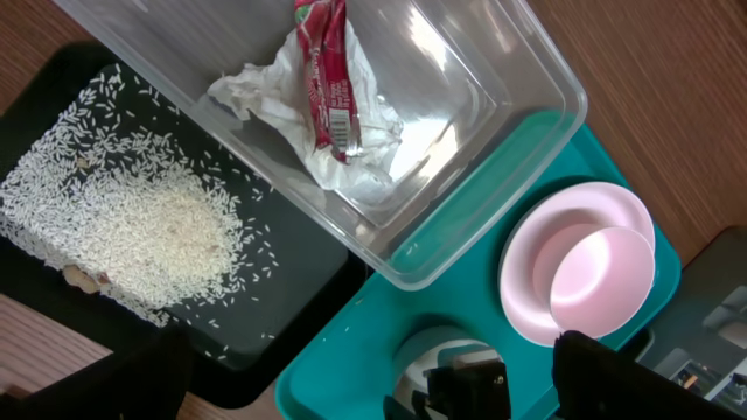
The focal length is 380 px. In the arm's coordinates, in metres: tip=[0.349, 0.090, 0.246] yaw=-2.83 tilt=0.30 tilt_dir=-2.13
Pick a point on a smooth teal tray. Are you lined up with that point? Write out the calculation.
Smooth teal tray: at (335, 383)
Spot straight below the gripper: (310, 183)
Error right in the picture ≈ 0.020 m
Error up in the picture ≈ -0.218 m
Picture right, in the arm's axes = (cos(yaw), sin(yaw)) = (cos(-2.83), sin(-2.83)) = (-0.952, -0.307)
Picture up, in the arm's axes = (-sin(yaw), cos(yaw)) = (0.307, -0.952)
Move = error right × picture right + error up × picture up = 0.020 × (-0.952, -0.307) + (-0.218) × (0.307, -0.952) = (-0.086, 0.201) m
Goal = tip + move = (0.349, 0.090) + (-0.086, 0.201) = (0.263, 0.291) m
Length of the move = √((-0.086)² + 0.201²) = 0.219 m
Lined up (within 0.02 m)? 0.219 ≥ 0.02, so no
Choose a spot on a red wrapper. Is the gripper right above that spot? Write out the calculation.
Red wrapper: at (320, 63)
Spot straight below the gripper: (310, 183)
Error right in the picture ≈ 0.009 m
Error up in the picture ≈ 0.089 m
Picture right, in the arm's axes = (cos(yaw), sin(yaw)) = (cos(-2.83), sin(-2.83)) = (-0.952, -0.307)
Picture up, in the arm's axes = (-sin(yaw), cos(yaw)) = (0.307, -0.952)
Move = error right × picture right + error up × picture up = 0.009 × (-0.952, -0.307) + 0.089 × (0.307, -0.952) = (0.019, -0.087) m
Goal = tip + move = (0.349, 0.090) + (0.019, -0.087) = (0.368, 0.003) m
Length of the move = √(0.019² + (-0.087)²) = 0.089 m
Lined up (within 0.02 m)? 0.089 ≥ 0.02, so no
